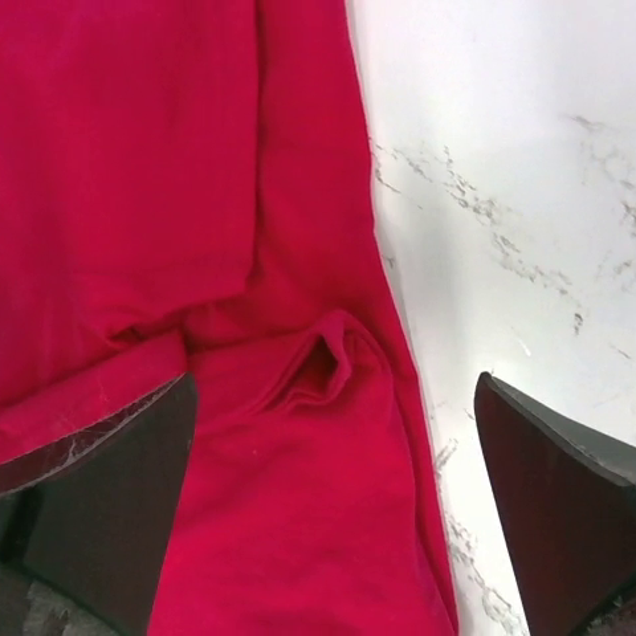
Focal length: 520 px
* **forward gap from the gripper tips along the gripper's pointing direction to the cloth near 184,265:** 0.089 metres.
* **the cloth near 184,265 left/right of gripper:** Left.
